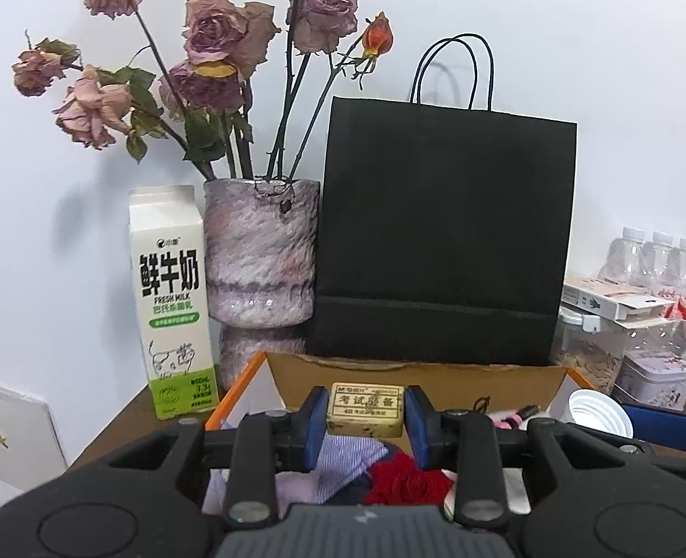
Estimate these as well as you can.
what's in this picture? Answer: a black gripper is holding a small yellowish eraser over an open box of cloth and odds and ends, with a milk carton, a vase of dried roses, a black paper bag and some clear bottles behind it.
Give the 3D distance separating the orange cardboard box at <423, 372> and the red flower at <404, 481>. Answer: approx. 158 millimetres
